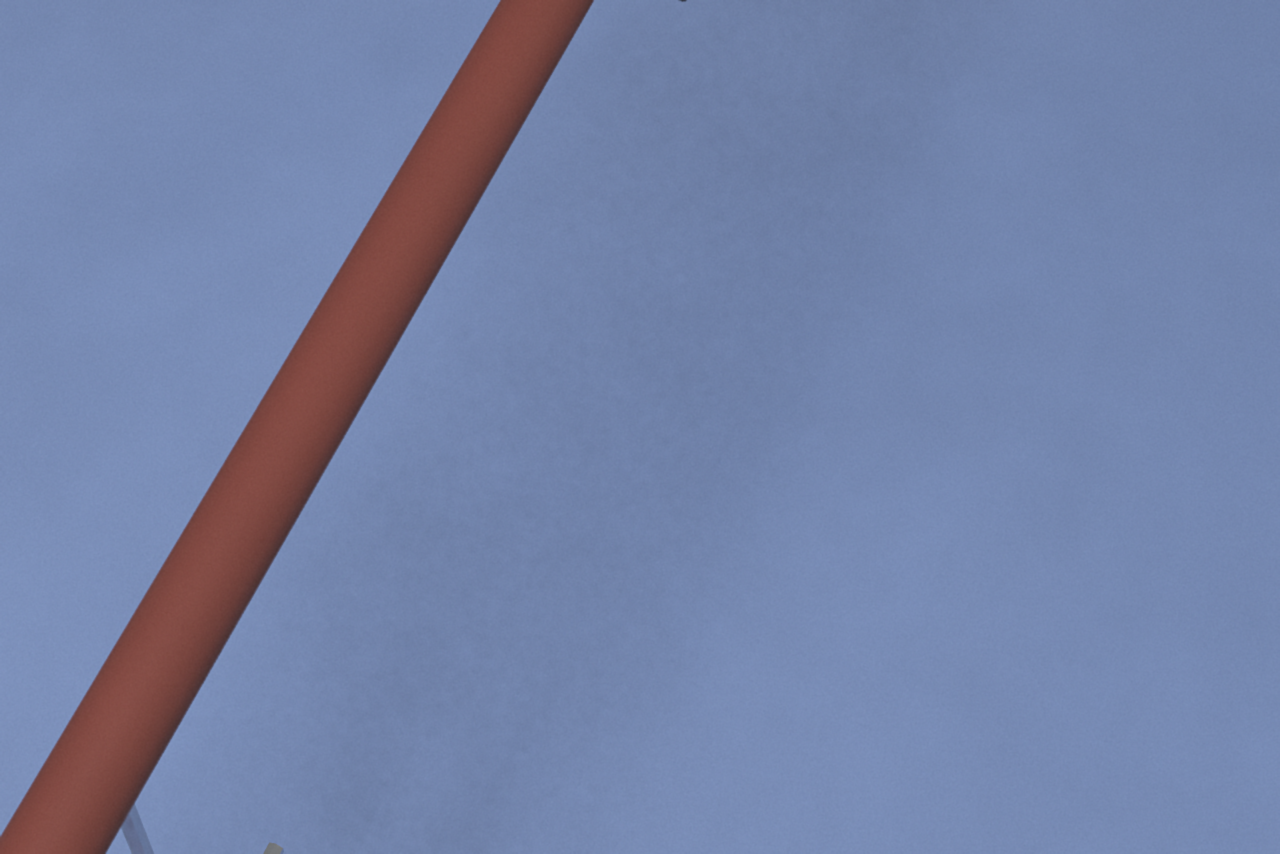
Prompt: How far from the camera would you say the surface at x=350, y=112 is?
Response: 59.1 cm

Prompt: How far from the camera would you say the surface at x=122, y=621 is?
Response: 52.0 cm

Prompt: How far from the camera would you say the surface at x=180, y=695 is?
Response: 31.7 cm

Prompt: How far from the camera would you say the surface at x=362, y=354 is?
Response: 34.2 cm

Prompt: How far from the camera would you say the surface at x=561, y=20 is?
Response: 37.4 cm

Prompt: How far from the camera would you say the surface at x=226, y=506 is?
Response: 32.7 cm

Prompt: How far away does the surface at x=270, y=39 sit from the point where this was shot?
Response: 60.3 cm

